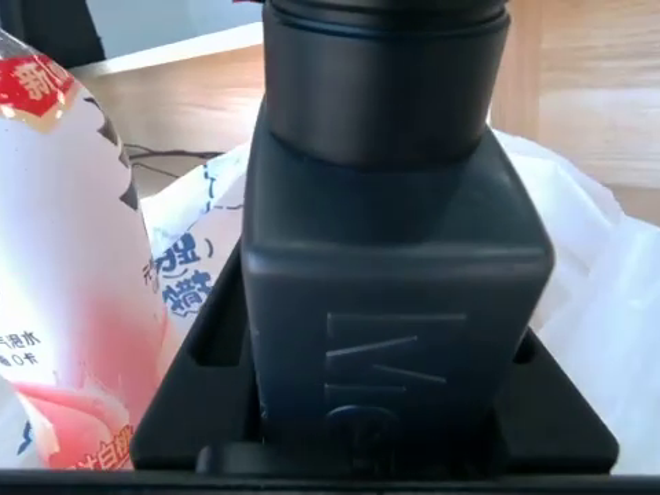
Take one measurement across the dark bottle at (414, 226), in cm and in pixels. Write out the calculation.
Physical span ~ 3.7 cm
Opposite edges: (244, 226), (542, 226)
Apparent span = 542 - 244 = 298 px
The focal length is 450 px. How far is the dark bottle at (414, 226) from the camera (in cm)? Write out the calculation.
Distance from the camera = focal length * physical span / apparent span = 450 * 3.7 / 298 = 5.6 cm
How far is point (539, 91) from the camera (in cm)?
35.3
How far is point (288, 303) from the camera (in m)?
0.055
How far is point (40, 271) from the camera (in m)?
0.120
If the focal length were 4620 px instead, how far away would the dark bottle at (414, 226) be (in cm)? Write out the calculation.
Distance from the camera = focal length * physical span / apparent span = 4620 * 3.7 / 298 = 57.4 cm
